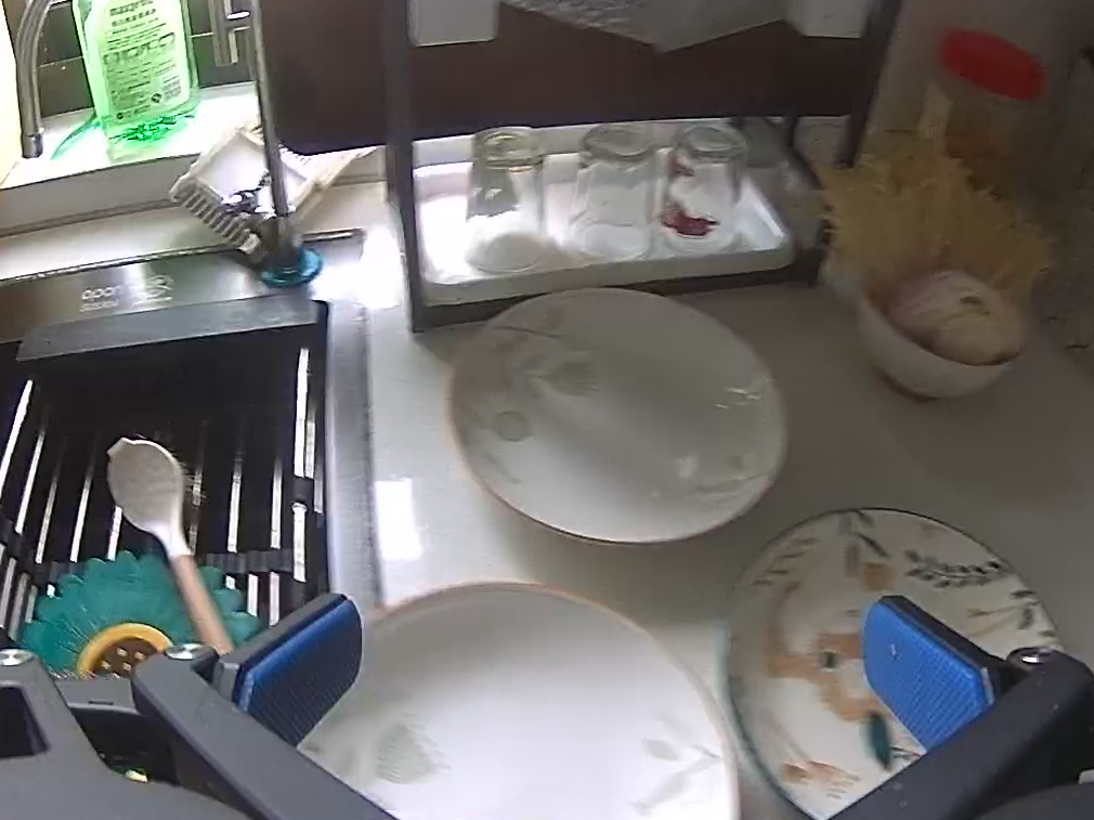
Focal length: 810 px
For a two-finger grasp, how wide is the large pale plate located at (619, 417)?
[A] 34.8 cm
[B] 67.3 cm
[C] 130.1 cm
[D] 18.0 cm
D
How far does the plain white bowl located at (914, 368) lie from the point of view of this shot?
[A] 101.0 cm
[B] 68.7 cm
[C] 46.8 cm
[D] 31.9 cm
C
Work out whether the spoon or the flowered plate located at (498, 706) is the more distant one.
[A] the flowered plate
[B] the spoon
B
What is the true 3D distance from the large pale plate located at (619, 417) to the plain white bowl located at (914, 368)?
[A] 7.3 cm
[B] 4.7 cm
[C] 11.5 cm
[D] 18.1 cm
D
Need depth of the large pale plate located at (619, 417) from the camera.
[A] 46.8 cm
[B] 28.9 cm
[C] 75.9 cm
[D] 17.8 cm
A
